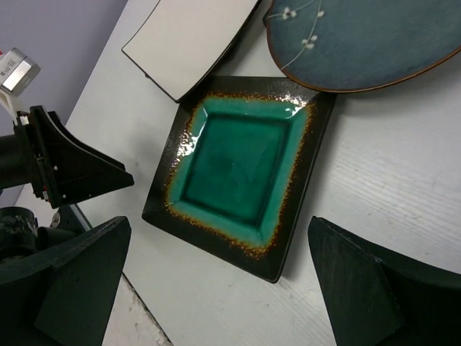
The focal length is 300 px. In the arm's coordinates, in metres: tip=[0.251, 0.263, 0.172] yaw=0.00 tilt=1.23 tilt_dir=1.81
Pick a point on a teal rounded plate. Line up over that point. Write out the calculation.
Teal rounded plate: pixel (335, 46)
Going straight down, the gripper lands at: (321, 246)
Offset right in the image: about 0.042 m
Offset up in the image: about 0.192 m
Image right, in the arm's axes = (cos(yaw), sin(yaw)) = (cos(0.00), sin(0.00)) = (1.000, 0.000)
Image up, in the arm's axes = (-sin(yaw), cos(yaw)) = (0.000, 1.000)
Move = offset right * image right + offset up * image up = 0.042 * (1.000, 0.000) + 0.192 * (0.000, 1.000) = (0.042, 0.192) m
New position = tip + move = (0.251, 0.263) + (0.042, 0.192) = (0.293, 0.455) m
Length of the move = sqrt(0.042^2 + 0.192^2) = 0.197 m
Already lined up (within 0.02 m)? 0.197 >= 0.02, so no
